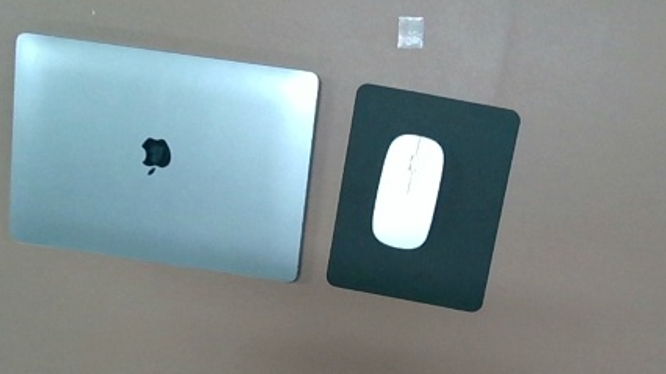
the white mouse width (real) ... 0.059 m.
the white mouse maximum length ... 0.114 m.
